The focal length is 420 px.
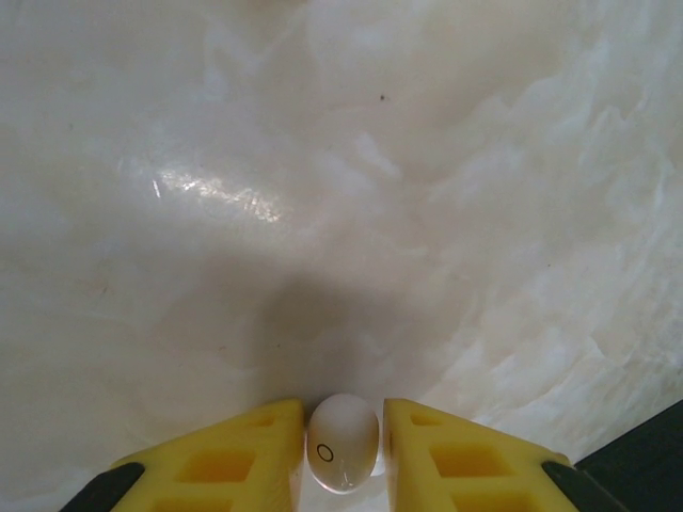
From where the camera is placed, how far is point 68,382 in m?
0.066

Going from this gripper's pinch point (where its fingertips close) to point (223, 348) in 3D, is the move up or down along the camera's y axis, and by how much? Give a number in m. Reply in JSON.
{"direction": "up", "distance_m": 0.019}

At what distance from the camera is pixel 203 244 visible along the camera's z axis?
0.069m

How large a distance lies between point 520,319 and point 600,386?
0.080m

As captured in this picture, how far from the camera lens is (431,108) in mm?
84

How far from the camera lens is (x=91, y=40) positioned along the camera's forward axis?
0.174ft

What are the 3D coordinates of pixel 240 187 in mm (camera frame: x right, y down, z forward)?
(-17, -12, 69)

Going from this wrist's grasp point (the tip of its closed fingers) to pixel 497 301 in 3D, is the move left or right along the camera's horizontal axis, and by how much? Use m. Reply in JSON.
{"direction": "right", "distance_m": 0.043}

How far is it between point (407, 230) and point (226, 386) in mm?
49

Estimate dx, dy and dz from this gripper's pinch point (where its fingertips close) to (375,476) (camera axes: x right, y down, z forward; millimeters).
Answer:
(8, 24, 21)

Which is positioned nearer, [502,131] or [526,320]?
[502,131]

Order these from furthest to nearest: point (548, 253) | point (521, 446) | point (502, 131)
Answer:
point (548, 253) → point (502, 131) → point (521, 446)

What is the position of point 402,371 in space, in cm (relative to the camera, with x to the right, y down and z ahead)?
(1.5, 2.8, 10.6)

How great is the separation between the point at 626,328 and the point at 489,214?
0.109 m

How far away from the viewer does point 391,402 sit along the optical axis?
87 mm

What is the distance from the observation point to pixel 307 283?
0.082m

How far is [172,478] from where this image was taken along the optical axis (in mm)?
60

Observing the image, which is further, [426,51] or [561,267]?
[561,267]

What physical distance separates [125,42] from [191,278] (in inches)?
1.40

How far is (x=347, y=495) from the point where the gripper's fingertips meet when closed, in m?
0.032

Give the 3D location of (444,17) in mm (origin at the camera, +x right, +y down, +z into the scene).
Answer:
(19, -46, 78)

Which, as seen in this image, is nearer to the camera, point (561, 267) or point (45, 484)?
point (45, 484)

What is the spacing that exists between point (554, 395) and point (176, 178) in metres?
0.151

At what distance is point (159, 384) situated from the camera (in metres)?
0.073

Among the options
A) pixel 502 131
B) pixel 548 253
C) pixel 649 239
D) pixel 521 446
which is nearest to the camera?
pixel 521 446

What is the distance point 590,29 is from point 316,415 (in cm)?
11.0

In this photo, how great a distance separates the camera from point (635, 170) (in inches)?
5.15
